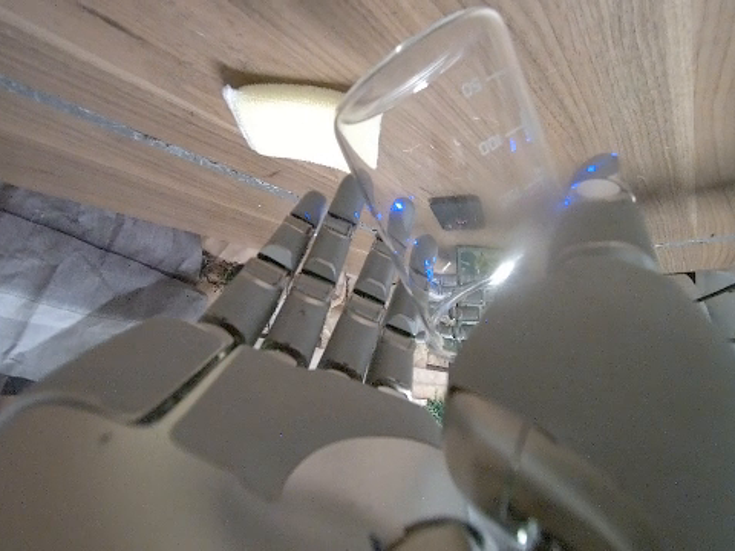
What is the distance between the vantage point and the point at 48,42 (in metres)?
0.214

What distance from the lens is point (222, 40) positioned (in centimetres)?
20.7

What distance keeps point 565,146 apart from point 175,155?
358 millimetres

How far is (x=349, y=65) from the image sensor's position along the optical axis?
8.70 inches

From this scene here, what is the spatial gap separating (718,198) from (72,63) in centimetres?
58.5

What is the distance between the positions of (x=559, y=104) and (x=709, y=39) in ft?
0.244

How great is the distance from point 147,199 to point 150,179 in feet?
0.234

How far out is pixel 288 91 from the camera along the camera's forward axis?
0.758 ft

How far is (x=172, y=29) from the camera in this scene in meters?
0.201

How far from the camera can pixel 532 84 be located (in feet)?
0.754

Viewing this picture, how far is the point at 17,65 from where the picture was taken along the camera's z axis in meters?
0.233

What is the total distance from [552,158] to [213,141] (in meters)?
0.305

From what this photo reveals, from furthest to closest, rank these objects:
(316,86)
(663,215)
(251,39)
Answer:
(663,215) > (316,86) > (251,39)

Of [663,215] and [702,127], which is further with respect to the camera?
[663,215]

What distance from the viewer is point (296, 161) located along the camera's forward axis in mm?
336

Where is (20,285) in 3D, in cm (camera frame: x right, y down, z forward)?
(-43.9, 1.2, 42.5)

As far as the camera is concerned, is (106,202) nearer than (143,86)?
No

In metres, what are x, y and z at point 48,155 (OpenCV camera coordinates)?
(-0.326, -0.113, 0.347)

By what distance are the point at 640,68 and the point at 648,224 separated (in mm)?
298

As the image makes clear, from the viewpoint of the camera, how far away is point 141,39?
208mm

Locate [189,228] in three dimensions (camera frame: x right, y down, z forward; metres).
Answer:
(-0.290, -0.069, 0.551)

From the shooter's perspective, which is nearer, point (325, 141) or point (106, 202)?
point (325, 141)

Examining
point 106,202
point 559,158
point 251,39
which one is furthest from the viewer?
point 106,202
